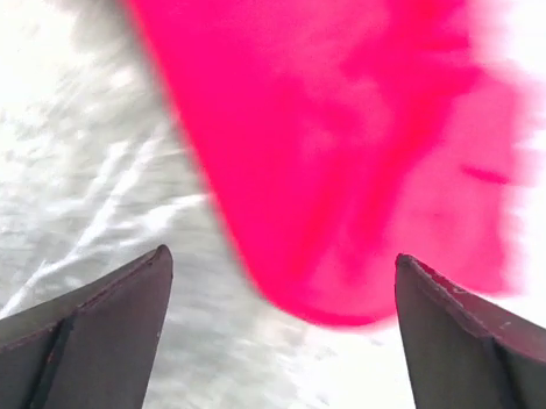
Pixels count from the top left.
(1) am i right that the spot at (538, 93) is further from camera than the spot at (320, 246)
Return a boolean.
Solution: true
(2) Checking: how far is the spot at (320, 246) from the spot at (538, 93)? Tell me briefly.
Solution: The distance is about 13 in.
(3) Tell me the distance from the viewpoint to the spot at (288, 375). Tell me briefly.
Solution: Maybe 13 in.
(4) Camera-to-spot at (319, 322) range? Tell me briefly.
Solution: I'd estimate 13 in.
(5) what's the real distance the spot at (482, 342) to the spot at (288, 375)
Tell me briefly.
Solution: About 11 in.
